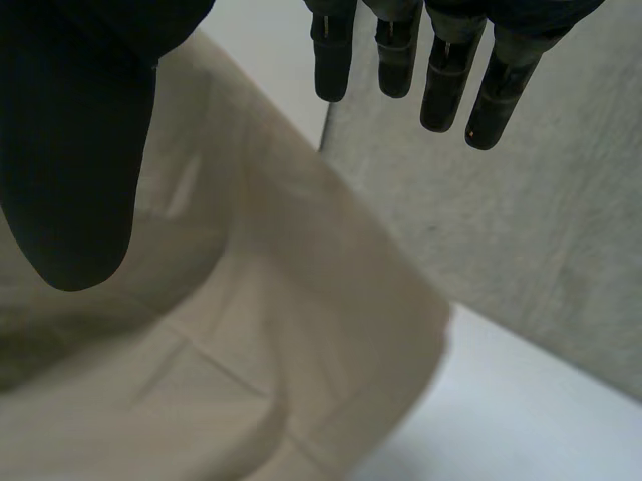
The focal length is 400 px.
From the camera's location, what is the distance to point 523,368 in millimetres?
495

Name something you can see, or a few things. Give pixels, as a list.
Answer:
- shorts (230, 332)

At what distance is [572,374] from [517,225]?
216 millimetres

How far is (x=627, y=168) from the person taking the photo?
19.19 inches

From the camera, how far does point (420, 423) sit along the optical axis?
0.350 metres

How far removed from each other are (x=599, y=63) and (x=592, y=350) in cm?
37.6

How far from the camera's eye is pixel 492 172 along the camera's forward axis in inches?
24.61

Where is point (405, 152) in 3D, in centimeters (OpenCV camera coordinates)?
(17.0, -16.3, 76.0)

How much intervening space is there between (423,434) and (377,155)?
1.933 ft

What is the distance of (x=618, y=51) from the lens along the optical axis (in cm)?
49.4

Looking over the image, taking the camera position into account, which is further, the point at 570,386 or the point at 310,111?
the point at 310,111

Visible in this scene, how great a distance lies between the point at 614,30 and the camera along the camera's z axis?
1.630ft

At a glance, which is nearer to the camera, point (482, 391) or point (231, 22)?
point (482, 391)

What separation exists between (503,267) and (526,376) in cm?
18.6

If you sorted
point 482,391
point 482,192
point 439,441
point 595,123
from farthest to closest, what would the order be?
point 482,192 → point 595,123 → point 482,391 → point 439,441

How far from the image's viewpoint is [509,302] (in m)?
0.605

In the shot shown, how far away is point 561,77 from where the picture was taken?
1.787ft

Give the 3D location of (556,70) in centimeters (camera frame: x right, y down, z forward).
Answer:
(33.5, -23.4, 54.9)
